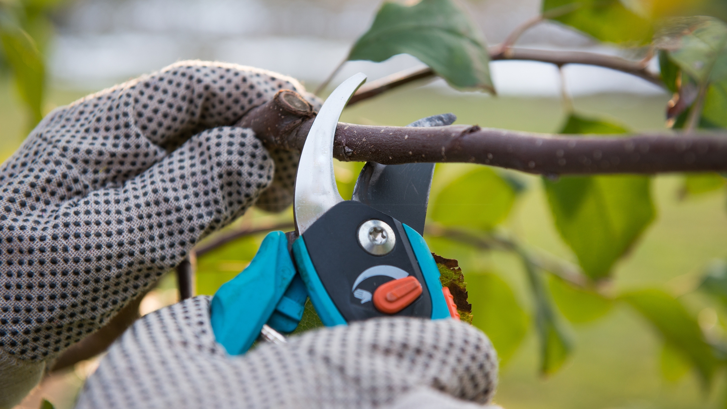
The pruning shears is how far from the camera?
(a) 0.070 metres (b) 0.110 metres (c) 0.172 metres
(c) 0.172 metres
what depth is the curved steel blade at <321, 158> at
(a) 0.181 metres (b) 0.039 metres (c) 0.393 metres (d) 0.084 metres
(a) 0.181 metres
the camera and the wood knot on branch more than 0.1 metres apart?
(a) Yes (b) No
(a) Yes
